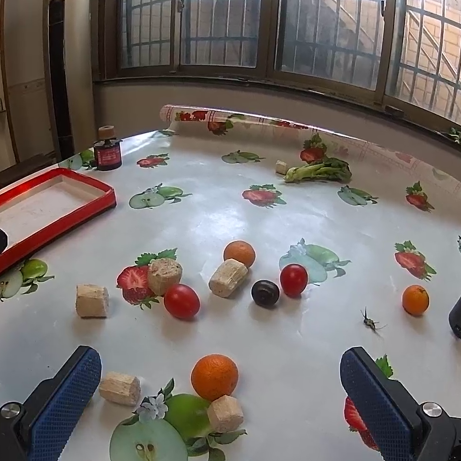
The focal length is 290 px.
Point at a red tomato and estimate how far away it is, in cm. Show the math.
Position in the image: (181, 301)
Opposite edges: (168, 288), (194, 314)
Apparent size = sqrt((194 - 168)**2 + (314 - 288)**2) = 37 px
Actual size ~ 3.5 cm
Depth = focal length * actual size / apparent size = 290 * 3.5 / 37 = 27.4 cm
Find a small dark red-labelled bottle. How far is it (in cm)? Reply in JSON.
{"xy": [108, 157], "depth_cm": 53.8}
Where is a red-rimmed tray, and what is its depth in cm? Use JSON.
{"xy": [59, 199], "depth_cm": 44.9}
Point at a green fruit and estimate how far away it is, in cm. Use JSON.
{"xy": [145, 451], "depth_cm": 17.5}
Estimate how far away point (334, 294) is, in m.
0.306
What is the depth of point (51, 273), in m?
0.310
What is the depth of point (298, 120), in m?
1.276
